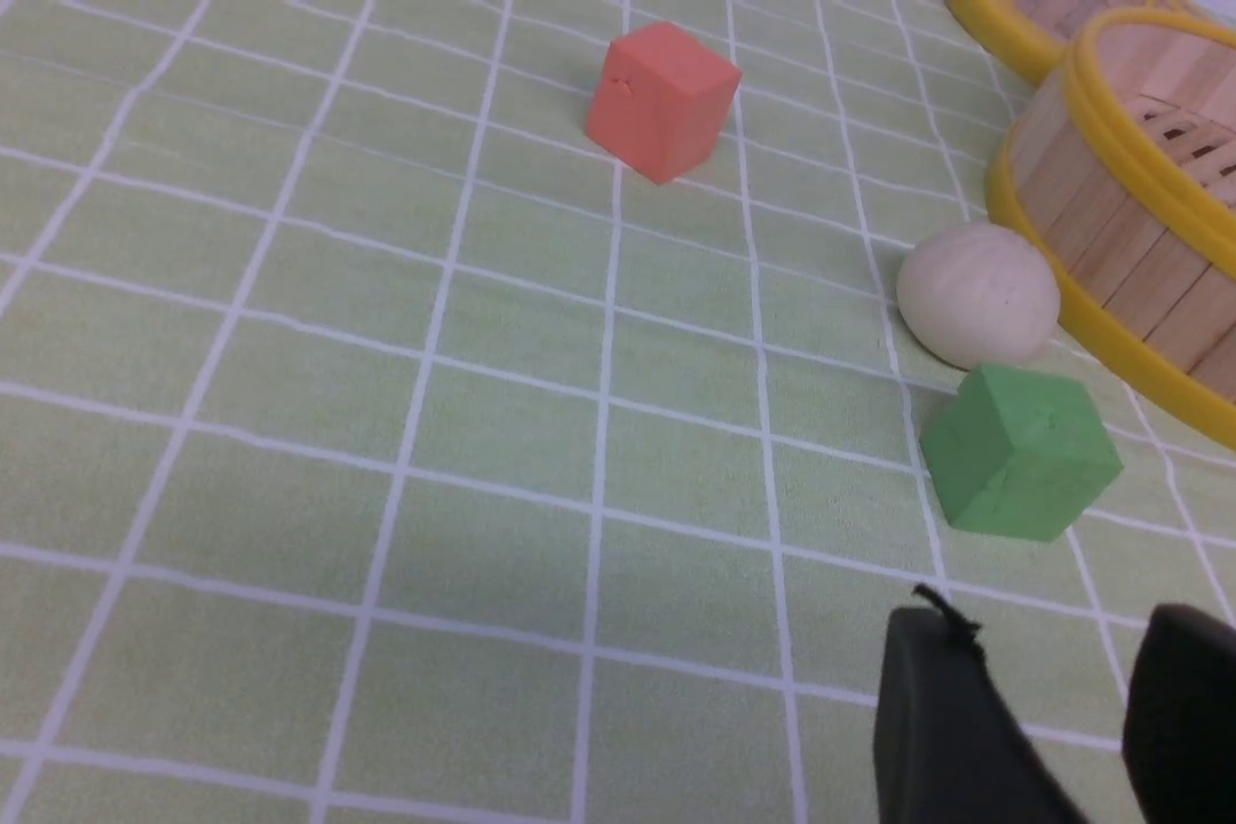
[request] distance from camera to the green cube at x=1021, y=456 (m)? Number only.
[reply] 0.274
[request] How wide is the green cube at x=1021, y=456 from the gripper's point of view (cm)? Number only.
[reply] 5.5
